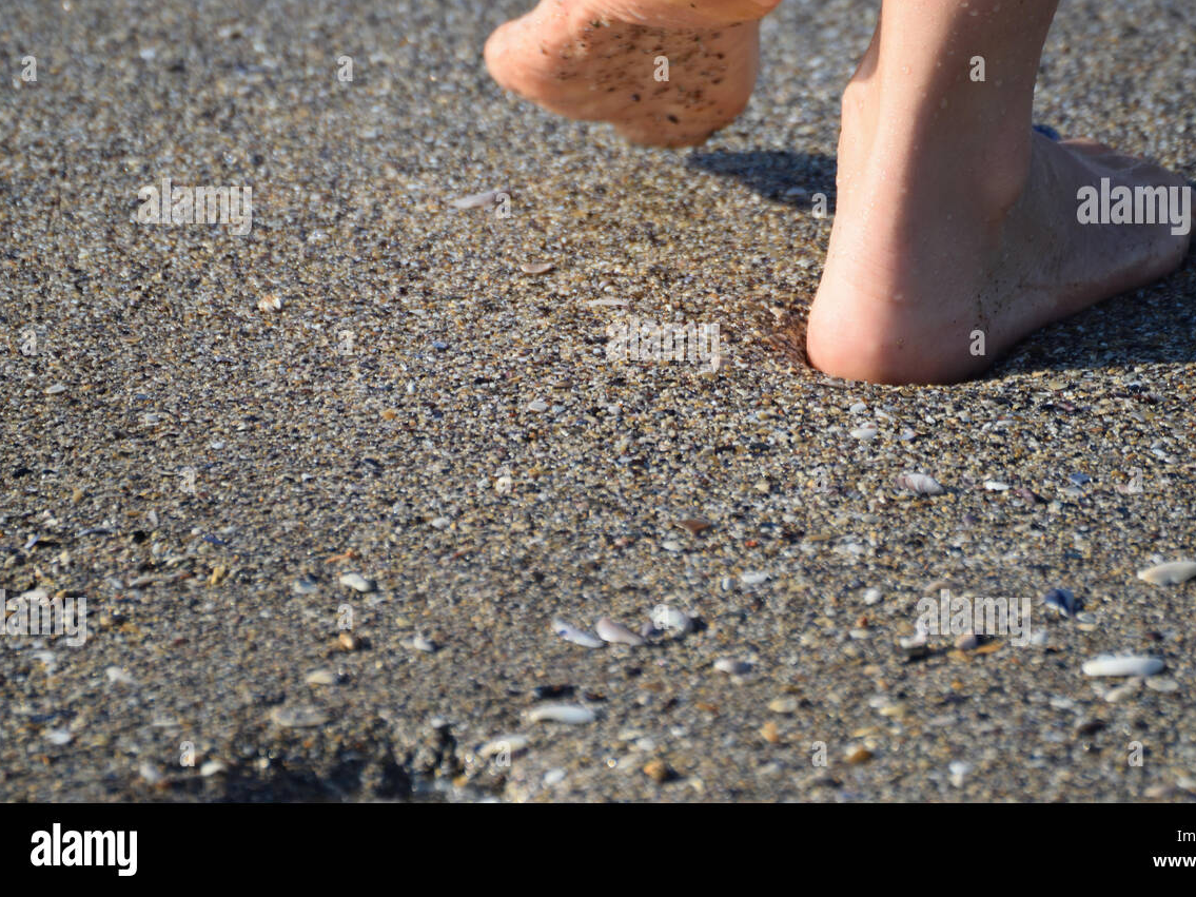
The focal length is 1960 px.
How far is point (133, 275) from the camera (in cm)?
106.5
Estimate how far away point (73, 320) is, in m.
1.02
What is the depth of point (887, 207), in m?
0.94
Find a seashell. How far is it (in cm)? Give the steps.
Position in the image: (1122, 665)
Endpoints: (1082, 667), (1161, 664)
Size in the image = sqrt((1161 - 1082)^2 + (667 - 664)^2) = 79 px
True size ≈ 3.2 cm
Distance from the camera = focal length * true size / size in the image = 1960 * 3.2 / 79 = 79.4 cm
